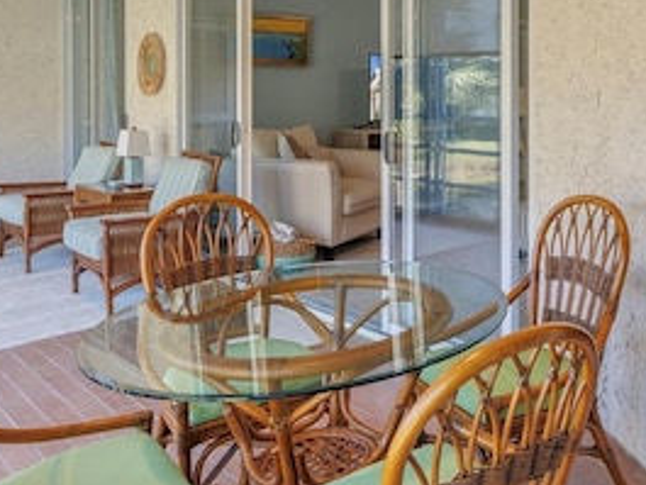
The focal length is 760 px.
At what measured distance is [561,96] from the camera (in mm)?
2654

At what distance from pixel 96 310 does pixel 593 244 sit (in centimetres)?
332

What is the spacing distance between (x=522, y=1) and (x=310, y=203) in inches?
113

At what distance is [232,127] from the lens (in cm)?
529

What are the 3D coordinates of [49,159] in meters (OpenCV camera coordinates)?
(-2.49, -0.83, 7.88)

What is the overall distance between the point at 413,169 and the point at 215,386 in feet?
7.03

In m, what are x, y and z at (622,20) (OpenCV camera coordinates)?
(0.96, -0.72, 2.27)

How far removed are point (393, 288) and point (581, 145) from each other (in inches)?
33.9

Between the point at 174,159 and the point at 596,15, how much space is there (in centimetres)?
354

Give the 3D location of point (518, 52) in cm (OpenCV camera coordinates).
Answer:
(78, -77, 293)

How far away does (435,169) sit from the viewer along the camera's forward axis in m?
3.51

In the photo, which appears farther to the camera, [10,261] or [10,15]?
[10,15]

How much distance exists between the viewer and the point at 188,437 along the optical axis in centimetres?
202

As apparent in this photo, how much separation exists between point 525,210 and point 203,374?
1.68 m

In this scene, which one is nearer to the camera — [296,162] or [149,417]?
[149,417]

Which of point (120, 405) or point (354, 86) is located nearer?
point (120, 405)

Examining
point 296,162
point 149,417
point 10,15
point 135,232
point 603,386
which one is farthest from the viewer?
point 10,15

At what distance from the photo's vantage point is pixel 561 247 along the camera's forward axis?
8.34ft

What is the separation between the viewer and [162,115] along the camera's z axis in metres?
6.00

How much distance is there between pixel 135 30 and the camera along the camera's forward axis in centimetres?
625

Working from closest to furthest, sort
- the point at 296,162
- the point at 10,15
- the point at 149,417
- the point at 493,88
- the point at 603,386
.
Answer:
the point at 149,417, the point at 603,386, the point at 493,88, the point at 296,162, the point at 10,15

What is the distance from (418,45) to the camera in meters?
3.48

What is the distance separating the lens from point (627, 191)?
234 centimetres
